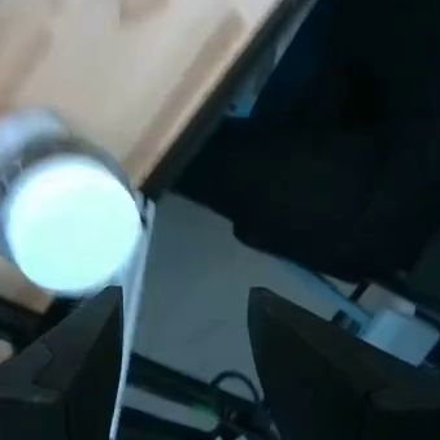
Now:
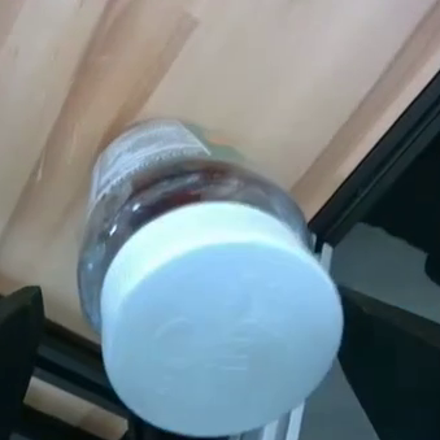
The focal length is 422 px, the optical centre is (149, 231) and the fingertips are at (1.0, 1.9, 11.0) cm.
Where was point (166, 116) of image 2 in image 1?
[34, 104]
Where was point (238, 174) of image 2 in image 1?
[84, 145]
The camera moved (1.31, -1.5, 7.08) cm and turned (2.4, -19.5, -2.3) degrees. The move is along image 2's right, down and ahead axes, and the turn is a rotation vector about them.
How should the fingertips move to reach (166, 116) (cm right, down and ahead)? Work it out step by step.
Match in image 1: (34, 104)
Lens distortion: small, but the point shifts too little to triangulate reliably
Estimated depth: about 17.7 cm
Right of the camera = (x - centre x) * depth / focal length = (166 - 149) * 17.7 / 422 = 0.7 cm
Down from the camera = (y - centre y) * depth / focal length = (116 - 231) * 17.7 / 422 = -4.8 cm
Offset = (right, down, depth) - fingertips = (0.7, -4.8, 17.7) - (1.0, 1.9, 11.0) = (-0.3, -6.7, 6.7) cm
If I closed now, would that point be between the fingertips? no
